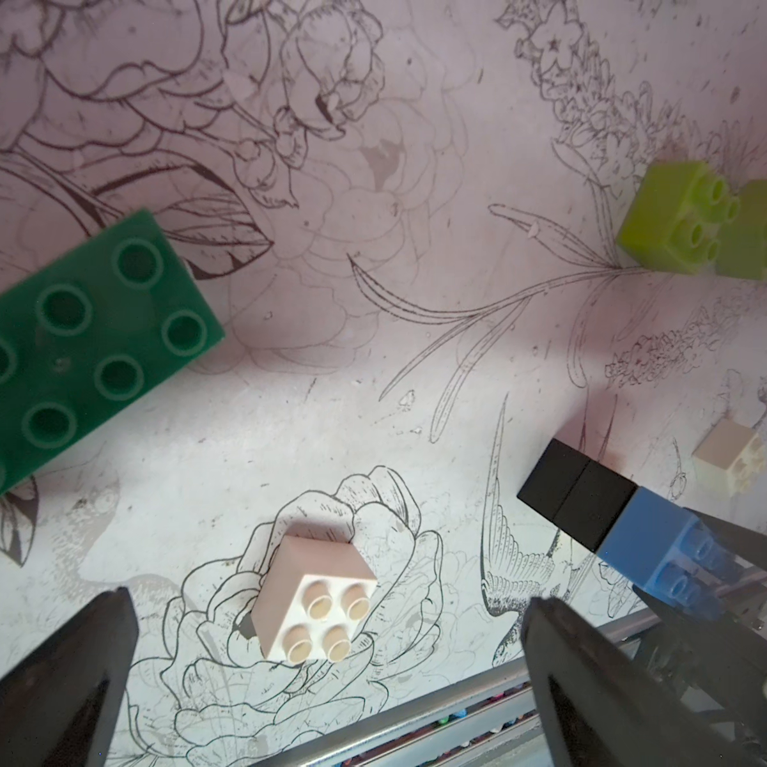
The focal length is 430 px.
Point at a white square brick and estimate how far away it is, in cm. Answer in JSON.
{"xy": [312, 603], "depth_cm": 13.6}
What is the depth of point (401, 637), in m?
0.199
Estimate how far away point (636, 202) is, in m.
0.176
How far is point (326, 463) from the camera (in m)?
0.150
